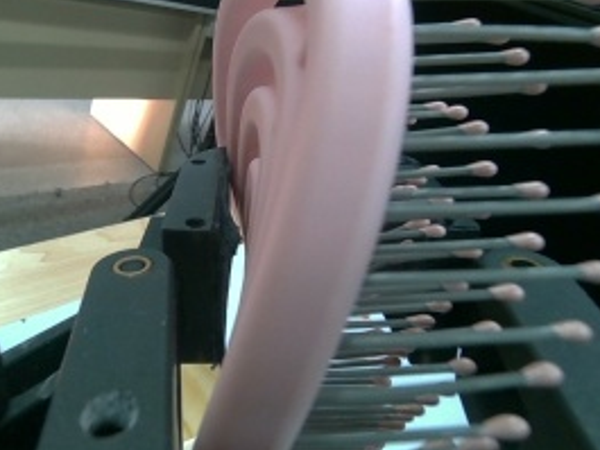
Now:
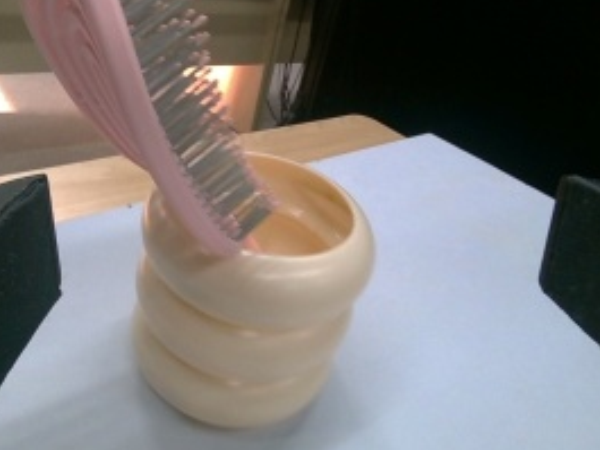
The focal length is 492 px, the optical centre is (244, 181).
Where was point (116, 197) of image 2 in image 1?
[12, 301]
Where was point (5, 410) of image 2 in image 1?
out of view
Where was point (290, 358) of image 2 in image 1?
out of view
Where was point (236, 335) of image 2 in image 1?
out of view
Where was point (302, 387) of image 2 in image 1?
out of view
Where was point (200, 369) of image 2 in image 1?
out of view
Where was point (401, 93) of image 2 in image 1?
hidden
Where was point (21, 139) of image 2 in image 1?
out of view
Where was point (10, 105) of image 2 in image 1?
out of view
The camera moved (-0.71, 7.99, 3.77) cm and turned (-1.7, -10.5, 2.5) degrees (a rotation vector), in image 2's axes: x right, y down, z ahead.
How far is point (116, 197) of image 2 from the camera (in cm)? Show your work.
Same point in image 1: (12, 301)
Lens distortion: small
With the camera's turn undone = (12, 301) rotated by (1.7, 10.5, -2.5) degrees = (120, 286)
Shift in y = 286 - 197 = 89 px
Pixels from centre = 286 - 181 = 105 px
Depth = (focal length * move down - pixels from centre * move ahead) / shift = (492 * 7.99 - 105 * 3.77) / 89 = (3931.08 - 395.85) / 89 = 3535.23 / 89 = 39.7 cm
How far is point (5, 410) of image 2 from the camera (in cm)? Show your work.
Same point in image 1: out of view, so can't triangulate
Estimated depth: about 21.3 cm
